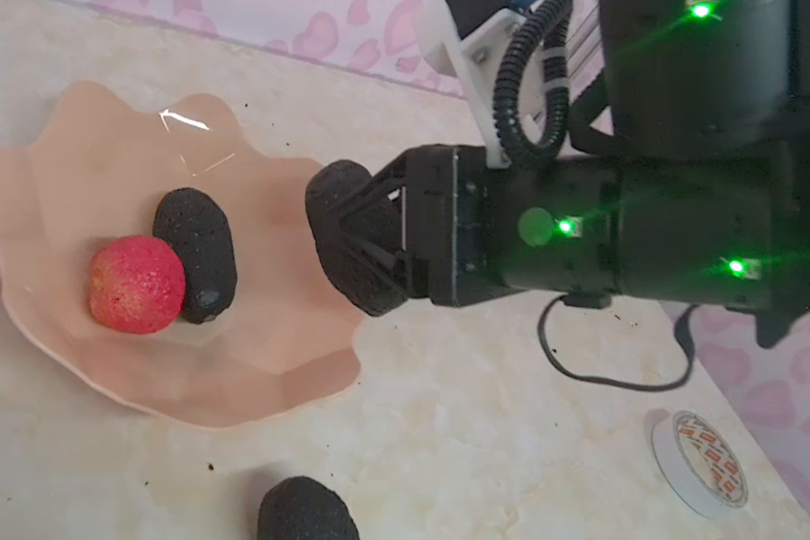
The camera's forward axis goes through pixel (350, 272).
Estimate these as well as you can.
Tell me the x, y and z of the avocado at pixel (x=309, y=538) as seen from the camera, in m, with x right, y down, z forward.
-0.012, 0.124, 0.307

